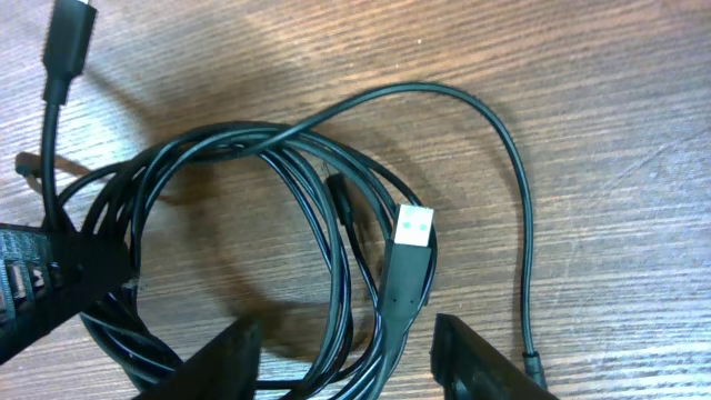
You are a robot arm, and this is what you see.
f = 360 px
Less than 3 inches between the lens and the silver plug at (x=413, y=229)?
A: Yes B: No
B: No

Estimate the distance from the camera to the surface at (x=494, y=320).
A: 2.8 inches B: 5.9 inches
B: 5.9 inches

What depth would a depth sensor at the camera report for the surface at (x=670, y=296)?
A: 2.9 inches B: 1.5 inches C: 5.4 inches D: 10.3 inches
C: 5.4 inches

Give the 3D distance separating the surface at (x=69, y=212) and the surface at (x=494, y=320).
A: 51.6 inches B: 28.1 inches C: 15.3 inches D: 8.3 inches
D: 8.3 inches

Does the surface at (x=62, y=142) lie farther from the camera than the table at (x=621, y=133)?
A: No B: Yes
B: Yes

